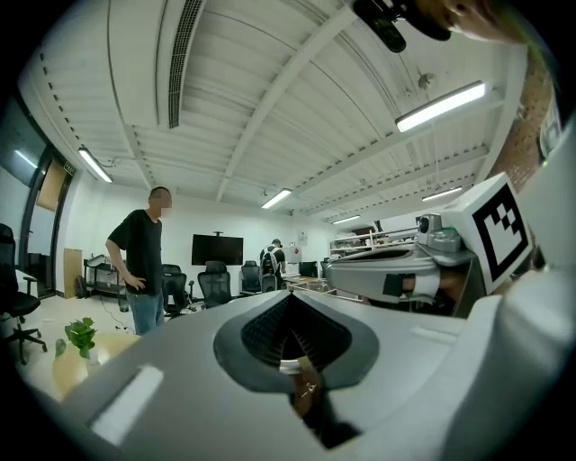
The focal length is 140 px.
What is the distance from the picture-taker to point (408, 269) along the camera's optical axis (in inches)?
3.47

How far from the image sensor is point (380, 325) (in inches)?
2.03

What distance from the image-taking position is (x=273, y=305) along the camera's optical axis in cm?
7.9

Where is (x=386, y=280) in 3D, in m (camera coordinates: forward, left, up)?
(0.095, -0.082, -0.050)

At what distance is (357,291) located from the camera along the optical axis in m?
0.11

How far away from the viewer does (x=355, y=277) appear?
110 mm

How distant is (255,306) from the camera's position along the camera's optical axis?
0.242 ft

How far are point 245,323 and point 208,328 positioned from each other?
0.063ft

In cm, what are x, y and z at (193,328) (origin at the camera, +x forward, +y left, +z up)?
(5.0, 4.8, -5.4)

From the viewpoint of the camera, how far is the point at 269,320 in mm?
75

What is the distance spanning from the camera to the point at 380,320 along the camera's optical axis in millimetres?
55

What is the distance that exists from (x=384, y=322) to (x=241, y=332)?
2.86 inches

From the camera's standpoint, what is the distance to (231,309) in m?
0.07

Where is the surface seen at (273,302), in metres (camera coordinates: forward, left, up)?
(0.082, 0.011, -0.054)
